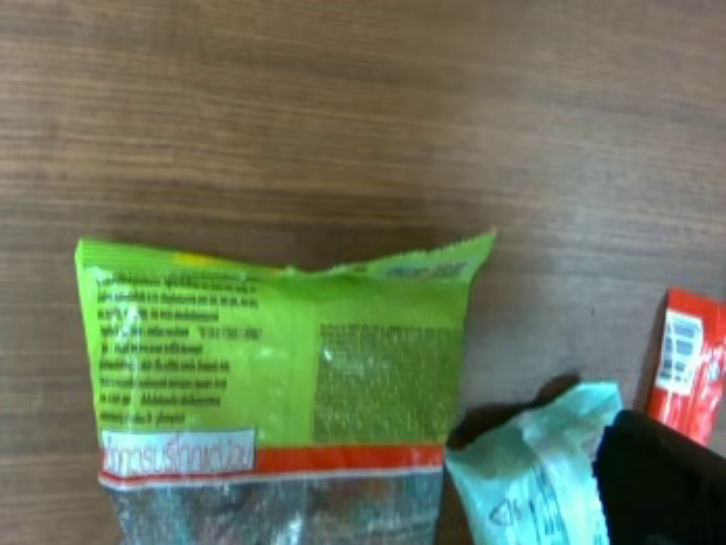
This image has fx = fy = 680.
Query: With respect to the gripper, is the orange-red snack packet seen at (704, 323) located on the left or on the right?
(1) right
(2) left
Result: 1
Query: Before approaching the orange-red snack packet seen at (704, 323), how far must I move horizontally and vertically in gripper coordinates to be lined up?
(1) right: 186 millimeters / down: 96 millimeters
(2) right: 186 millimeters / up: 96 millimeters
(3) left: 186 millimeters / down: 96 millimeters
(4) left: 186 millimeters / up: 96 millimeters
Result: 1
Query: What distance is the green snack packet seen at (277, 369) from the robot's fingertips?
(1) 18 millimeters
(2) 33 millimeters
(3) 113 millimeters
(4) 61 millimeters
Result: 3
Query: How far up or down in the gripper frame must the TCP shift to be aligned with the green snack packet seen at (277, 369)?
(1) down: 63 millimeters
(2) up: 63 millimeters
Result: 1
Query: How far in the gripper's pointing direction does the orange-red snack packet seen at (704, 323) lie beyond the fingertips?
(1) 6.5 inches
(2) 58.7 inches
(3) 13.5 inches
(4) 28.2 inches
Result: 1
